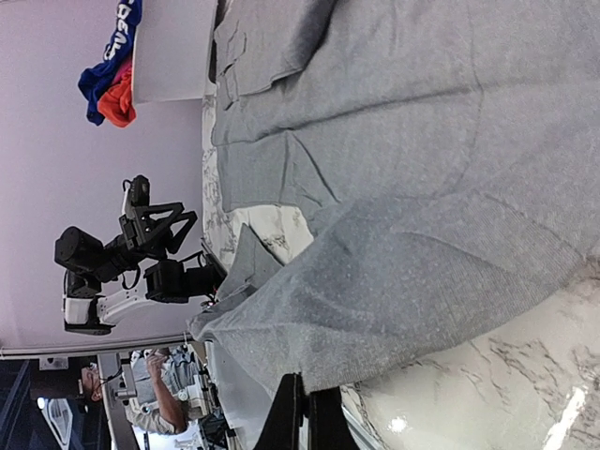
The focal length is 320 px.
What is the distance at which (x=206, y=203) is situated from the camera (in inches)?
29.60

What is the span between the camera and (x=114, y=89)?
51.8 cm

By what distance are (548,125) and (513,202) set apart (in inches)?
1.35

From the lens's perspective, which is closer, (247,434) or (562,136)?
(562,136)

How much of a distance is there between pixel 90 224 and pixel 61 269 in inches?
5.95

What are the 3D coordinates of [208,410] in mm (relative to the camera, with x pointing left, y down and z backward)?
(387, 865, -1291)

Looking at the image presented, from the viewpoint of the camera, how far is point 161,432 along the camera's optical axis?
1186 millimetres

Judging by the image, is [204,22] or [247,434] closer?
[204,22]

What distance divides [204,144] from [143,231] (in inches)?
14.11

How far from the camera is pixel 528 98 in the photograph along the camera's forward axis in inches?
3.82

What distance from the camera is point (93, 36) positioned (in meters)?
0.654

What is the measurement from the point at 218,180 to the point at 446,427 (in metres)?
0.559

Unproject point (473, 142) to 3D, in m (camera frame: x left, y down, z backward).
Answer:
(-0.080, -0.036, -0.124)

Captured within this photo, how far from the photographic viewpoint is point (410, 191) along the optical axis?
16.4 cm

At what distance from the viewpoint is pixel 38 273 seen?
669 mm

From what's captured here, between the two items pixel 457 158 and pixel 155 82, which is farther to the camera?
pixel 155 82

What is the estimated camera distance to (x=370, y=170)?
0.632ft

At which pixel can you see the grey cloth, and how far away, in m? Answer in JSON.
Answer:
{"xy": [422, 281], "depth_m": 0.133}
